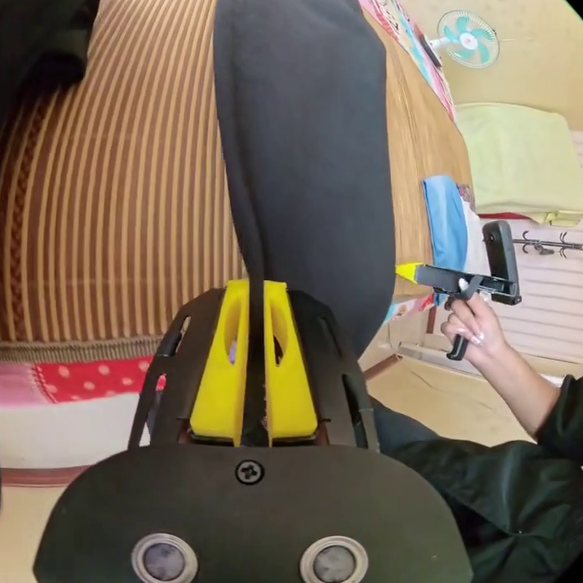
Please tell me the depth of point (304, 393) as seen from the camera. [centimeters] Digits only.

7.3

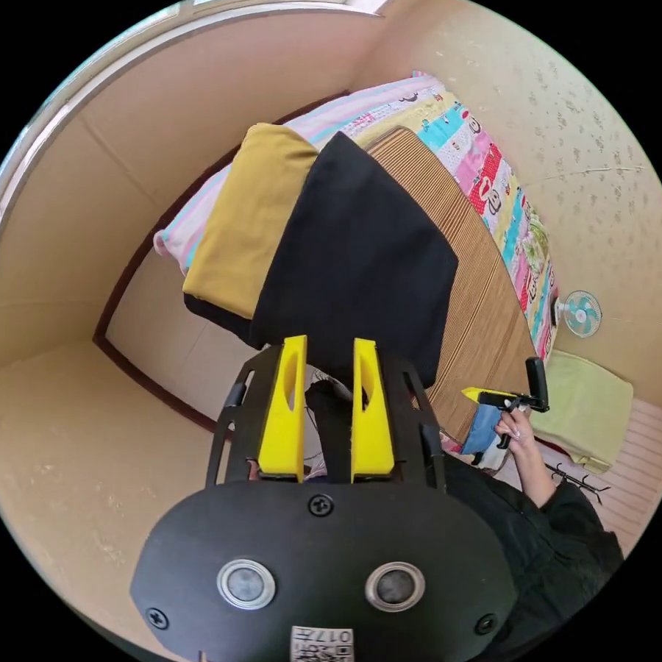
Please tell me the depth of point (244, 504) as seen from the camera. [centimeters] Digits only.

4.2

